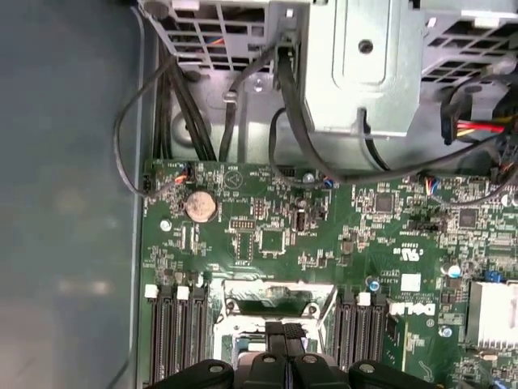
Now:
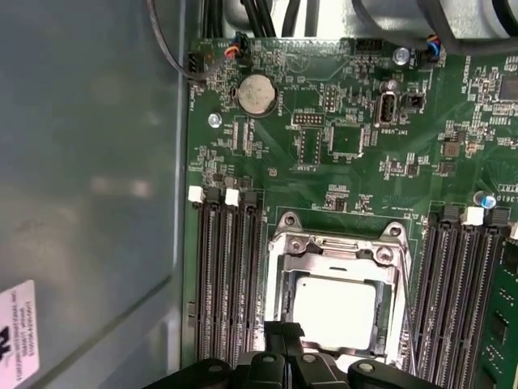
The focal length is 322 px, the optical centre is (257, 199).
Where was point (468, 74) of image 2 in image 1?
[354, 194]
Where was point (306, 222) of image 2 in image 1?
[243, 306]
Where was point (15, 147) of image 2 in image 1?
[25, 305]
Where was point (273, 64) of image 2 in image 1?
[213, 182]
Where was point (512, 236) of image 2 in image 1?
[390, 311]
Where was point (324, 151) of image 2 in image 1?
[256, 250]
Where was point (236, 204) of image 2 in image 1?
[186, 298]
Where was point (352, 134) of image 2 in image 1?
[276, 236]
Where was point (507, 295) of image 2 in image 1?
[391, 355]
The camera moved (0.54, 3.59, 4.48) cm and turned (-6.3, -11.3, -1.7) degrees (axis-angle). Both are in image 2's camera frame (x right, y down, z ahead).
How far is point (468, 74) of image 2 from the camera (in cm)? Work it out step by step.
Same point in image 1: (354, 194)
Lens distortion: small
With the camera's turn undone = (354, 194) rotated by (6.3, 11.3, 1.7) degrees = (430, 160)
Parallax in y = 160 - 74 = 86 px
Pixels from centre = 160 - 199 = -39 px
Depth = (focal length × move down - pixels from centre × move ahead) / parallax = (322 × 3.59 - (-39) × 4.48) / 86 = (1155.98 - (-174.72)) / 86 = 1330.7 / 86 = 15.5 cm
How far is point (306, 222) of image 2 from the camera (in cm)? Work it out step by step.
Same point in image 1: (243, 306)
Lens distortion: small
With the camera's turn undone = (243, 306) rotated by (6.3, 11.3, 1.7) degrees = (304, 269)
Parallax in y = 269 - 222 = 47 px
Pixels from centre = 269 - 199 = 70 px
Depth = (focal length × move down - pixels from centre × move ahead) / parallax = (322 × 3.59 - 70 × 4.48) / 47 = (1155.98 - 313.6) / 47 = 842.38 / 47 = 17.9 cm
